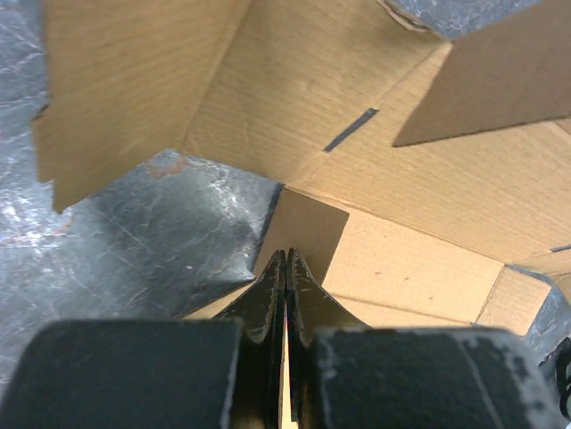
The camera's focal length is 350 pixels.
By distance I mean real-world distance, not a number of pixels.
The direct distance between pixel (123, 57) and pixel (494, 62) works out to 3.1in.
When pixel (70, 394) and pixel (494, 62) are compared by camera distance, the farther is pixel (494, 62).
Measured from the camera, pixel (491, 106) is 2.6in away.
